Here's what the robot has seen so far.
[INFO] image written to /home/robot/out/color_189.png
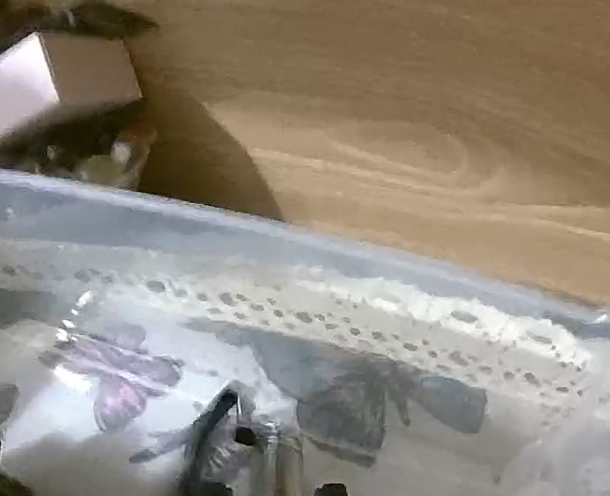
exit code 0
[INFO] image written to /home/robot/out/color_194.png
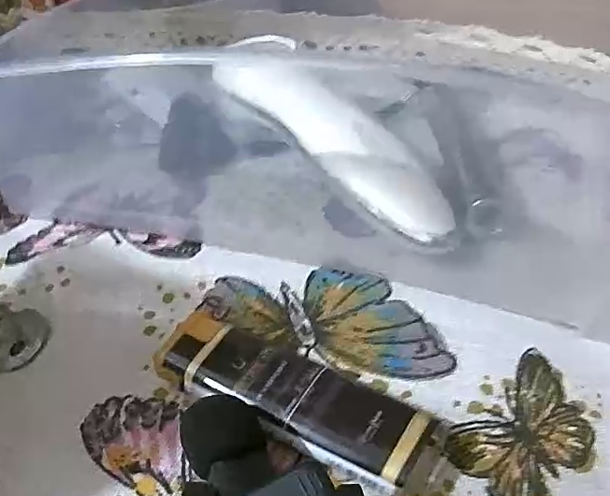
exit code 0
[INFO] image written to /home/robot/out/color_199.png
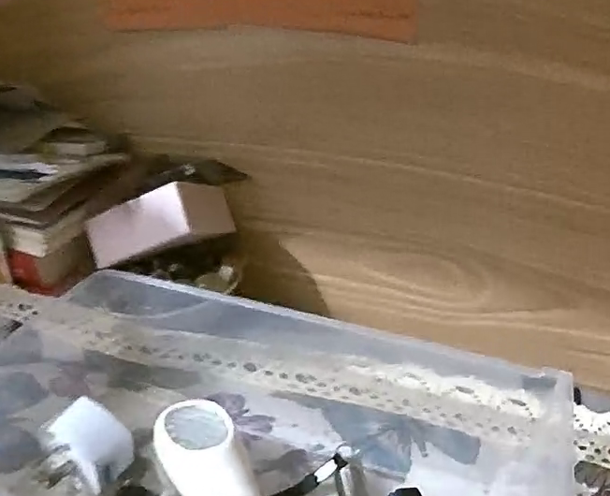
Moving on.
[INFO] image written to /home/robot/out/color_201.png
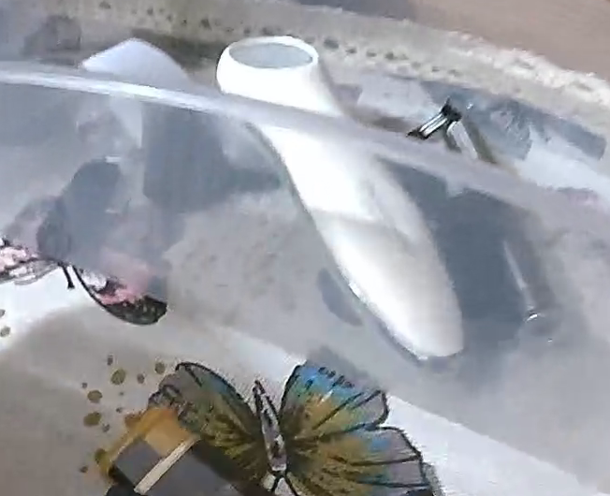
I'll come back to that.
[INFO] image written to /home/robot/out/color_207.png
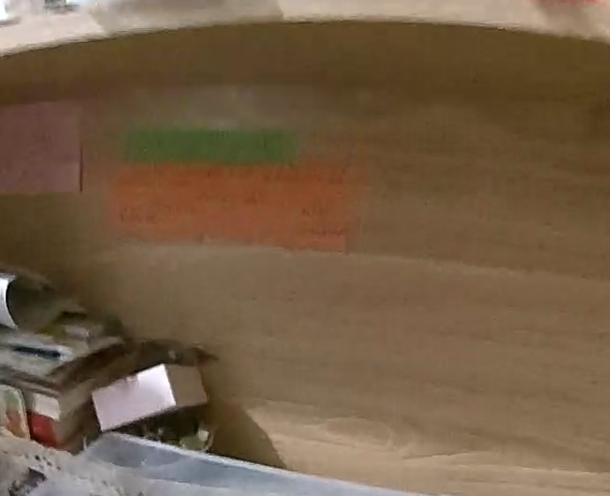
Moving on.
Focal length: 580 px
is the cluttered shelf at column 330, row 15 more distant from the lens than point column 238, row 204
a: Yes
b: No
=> b
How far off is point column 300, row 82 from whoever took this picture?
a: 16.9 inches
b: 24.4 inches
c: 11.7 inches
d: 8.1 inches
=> a
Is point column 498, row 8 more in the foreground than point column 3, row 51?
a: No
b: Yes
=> b
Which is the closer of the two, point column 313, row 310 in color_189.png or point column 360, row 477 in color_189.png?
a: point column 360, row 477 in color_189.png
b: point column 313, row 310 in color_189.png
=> a
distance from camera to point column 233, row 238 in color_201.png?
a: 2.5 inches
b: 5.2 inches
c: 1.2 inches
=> b
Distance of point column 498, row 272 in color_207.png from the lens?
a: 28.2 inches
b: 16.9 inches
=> b
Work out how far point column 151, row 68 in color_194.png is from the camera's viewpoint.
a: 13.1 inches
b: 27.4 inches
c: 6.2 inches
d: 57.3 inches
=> c
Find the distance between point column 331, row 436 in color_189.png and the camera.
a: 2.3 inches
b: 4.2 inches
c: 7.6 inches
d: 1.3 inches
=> c
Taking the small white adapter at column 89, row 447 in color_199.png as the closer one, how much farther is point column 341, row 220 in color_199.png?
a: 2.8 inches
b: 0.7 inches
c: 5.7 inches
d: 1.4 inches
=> c
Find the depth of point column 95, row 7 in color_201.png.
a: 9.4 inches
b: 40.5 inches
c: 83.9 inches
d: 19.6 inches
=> a
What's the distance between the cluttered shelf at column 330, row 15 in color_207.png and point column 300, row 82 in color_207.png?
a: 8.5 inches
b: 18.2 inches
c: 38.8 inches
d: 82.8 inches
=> a
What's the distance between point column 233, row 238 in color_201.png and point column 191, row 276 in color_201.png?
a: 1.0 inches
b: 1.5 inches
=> a
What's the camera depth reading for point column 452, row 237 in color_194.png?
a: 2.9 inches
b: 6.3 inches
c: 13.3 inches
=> b
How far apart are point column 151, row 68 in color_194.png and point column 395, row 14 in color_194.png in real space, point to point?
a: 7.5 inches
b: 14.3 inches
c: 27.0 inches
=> a
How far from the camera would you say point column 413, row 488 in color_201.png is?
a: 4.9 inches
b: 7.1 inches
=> a
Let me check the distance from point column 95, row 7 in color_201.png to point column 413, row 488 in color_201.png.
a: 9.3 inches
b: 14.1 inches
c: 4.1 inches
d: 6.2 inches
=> a
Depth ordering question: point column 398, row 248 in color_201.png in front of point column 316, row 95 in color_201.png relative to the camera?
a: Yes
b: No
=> a
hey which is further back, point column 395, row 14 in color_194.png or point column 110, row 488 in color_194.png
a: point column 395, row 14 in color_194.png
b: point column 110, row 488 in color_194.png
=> a
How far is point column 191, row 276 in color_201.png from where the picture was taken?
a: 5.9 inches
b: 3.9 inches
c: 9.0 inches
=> a
